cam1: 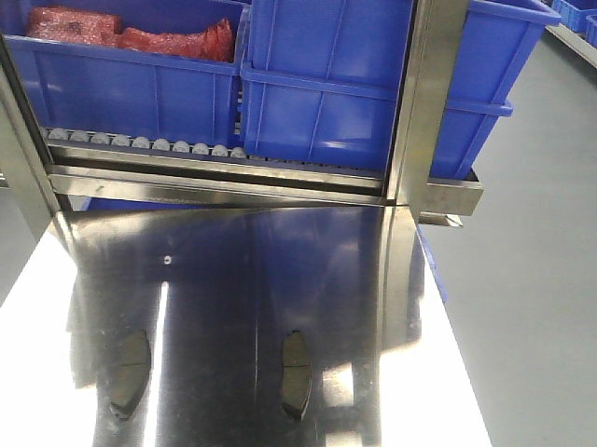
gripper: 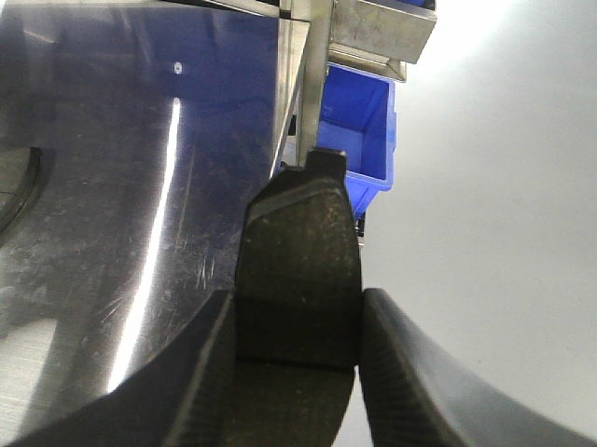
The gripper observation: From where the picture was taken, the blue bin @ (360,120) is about 139.9 centimeters away.
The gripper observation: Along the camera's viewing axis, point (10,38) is 48.9 centimeters out.
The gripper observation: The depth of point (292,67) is 51.4 centimeters.
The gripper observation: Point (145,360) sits 31.7 centimeters from the camera.
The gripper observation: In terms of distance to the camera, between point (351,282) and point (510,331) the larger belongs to point (510,331).
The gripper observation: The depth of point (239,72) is 49.8 centimeters.
